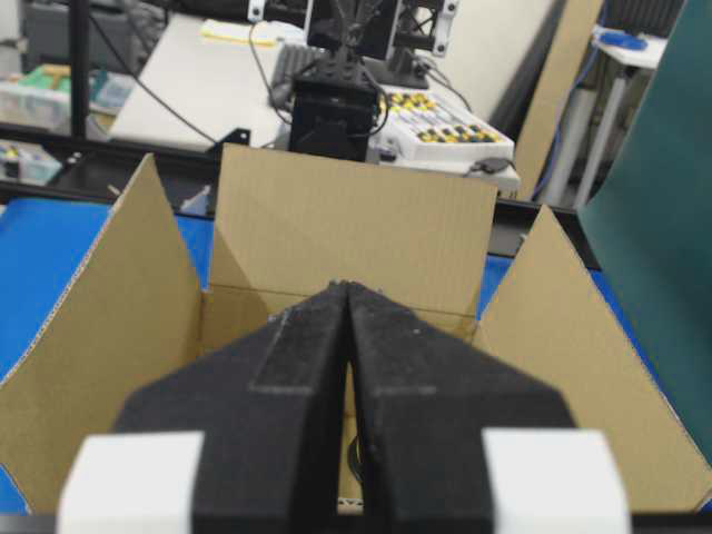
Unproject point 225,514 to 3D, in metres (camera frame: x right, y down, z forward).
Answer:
(-0.013, 0.025, 0.077)

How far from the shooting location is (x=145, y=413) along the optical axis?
0.091 metres

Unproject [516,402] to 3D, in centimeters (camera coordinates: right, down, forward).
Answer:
(2.1, 1.6, 9.2)

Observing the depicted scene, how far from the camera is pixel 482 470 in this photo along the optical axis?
7.9 cm

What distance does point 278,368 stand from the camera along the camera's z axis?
0.106 m

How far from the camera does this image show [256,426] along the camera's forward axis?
0.089 m

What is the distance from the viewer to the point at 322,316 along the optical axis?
127 mm

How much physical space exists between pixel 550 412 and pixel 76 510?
0.055 meters

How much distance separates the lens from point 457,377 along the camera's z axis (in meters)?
0.101

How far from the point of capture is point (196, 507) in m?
0.077

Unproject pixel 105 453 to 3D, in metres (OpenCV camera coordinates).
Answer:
(-0.028, 0.020, 0.081)

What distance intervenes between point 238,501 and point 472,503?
0.083ft

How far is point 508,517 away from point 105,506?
0.044 m

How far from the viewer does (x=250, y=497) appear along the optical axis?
7.9 cm

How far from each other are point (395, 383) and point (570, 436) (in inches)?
1.04

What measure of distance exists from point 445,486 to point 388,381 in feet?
0.080

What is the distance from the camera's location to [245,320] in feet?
1.540
